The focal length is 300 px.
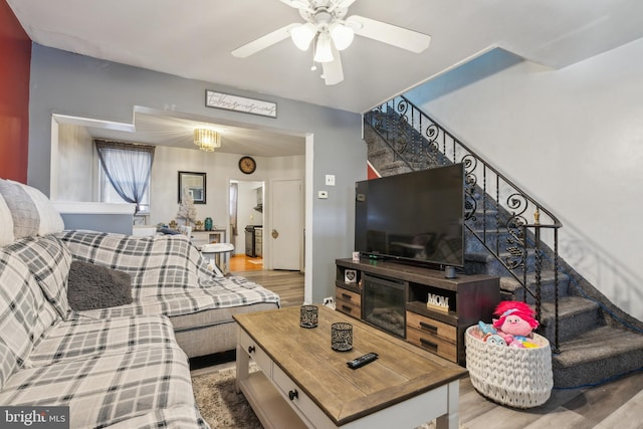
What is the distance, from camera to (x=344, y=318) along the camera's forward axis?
1802 mm

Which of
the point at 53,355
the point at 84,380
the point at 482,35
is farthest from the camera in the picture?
the point at 482,35

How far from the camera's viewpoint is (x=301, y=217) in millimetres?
6422

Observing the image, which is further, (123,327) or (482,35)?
(482,35)

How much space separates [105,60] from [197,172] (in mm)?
3907

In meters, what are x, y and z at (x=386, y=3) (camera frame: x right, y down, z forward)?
(0.40, -1.30, 1.86)

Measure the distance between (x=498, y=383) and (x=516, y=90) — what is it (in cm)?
288

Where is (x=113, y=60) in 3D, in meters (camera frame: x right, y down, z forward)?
(-1.79, -1.32, 2.60)

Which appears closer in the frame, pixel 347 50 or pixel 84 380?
pixel 84 380

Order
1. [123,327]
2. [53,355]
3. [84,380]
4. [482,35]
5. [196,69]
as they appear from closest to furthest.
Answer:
[84,380], [53,355], [123,327], [482,35], [196,69]

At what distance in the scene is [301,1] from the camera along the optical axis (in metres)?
1.51

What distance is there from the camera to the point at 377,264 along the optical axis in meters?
2.91

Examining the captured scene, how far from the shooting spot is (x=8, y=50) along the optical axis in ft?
6.47

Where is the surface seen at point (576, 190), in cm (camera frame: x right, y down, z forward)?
(230, -22, 274)

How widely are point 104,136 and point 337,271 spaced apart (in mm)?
4771

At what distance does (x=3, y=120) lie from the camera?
6.36ft

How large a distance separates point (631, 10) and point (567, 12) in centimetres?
43

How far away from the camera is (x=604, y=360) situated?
2.00 metres

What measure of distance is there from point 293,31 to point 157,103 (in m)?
1.80

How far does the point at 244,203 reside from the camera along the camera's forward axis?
31.0ft

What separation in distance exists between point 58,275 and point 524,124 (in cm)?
408

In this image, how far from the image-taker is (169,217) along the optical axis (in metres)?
6.11

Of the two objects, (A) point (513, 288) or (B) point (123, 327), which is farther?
(A) point (513, 288)
